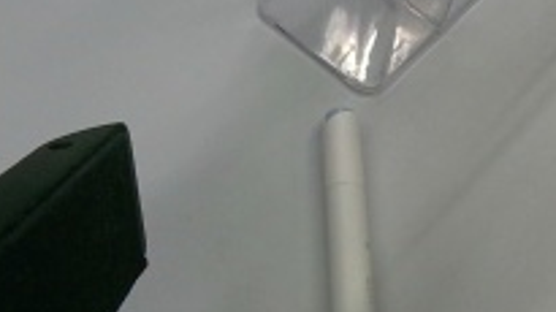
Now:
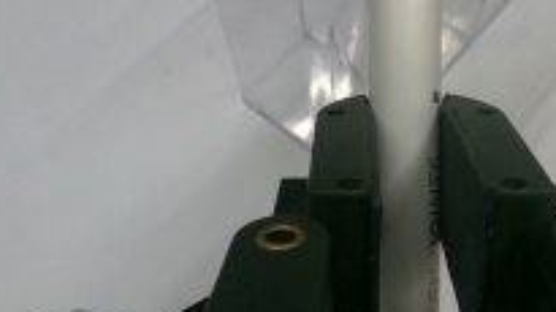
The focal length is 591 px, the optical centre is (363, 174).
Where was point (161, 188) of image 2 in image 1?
[165, 99]
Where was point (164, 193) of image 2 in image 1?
[168, 105]
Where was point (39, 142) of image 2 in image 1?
[33, 44]
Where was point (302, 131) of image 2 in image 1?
[321, 48]
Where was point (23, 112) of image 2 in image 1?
[16, 12]
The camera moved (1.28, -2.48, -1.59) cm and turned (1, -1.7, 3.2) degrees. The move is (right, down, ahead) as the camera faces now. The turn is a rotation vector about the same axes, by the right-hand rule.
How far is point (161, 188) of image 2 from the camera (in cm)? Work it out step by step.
In image 1: (165, 99)
Lens distortion: small
Corrected for the turn = (165, 99) rotated by (-1, 1.7, -3.2) degrees = (181, 121)
Disparity in y = 121 - 188 = -67 px
Pixels from centre = 121 - 174 = -53 px
Depth = (focal length * move down - pixels from centre * move ahead) / disparity = (591 * (-2.48) - (-53) * (-1.59)) / (-67) = (-1465.68 - 84.27) / (-67) = -1549.95 / (-67) = 23.1 cm
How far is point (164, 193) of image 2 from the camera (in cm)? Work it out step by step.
In image 1: (168, 105)
Lens distortion: small
Corrected for the turn = (168, 105) rotated by (-1, 1.7, -3.2) degrees = (184, 126)
Disparity in y = 126 - 193 = -67 px
Pixels from centre = 126 - 174 = -48 px
Depth = (focal length * move down - pixels from centre * move ahead) / disparity = (591 * (-2.48) - (-48) * (-1.59)) / (-67) = (-1465.68 - 76.32) / (-67) = -1542 / (-67) = 23.0 cm
